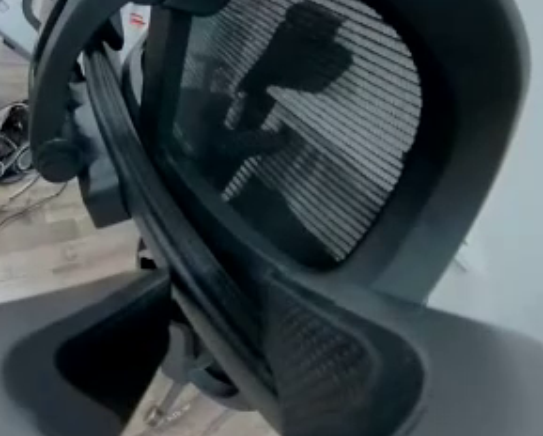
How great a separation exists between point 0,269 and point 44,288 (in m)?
0.162

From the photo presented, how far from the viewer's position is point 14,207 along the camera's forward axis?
2.756 feet

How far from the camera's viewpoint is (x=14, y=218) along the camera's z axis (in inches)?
32.37

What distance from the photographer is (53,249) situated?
879mm

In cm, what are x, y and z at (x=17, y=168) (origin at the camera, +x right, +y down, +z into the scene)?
(-104.8, -13.6, 88.6)

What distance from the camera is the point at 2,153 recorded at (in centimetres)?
84.4

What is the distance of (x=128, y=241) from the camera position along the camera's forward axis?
1.110m

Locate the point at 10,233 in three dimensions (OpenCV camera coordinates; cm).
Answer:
(-92.5, 12.8, 79.1)

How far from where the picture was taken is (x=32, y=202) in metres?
0.908

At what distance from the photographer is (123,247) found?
1.079 meters

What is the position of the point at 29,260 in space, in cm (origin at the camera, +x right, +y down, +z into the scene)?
(-82.0, 20.7, 79.8)

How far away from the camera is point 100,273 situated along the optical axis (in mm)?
955

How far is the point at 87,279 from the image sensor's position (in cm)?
91.0
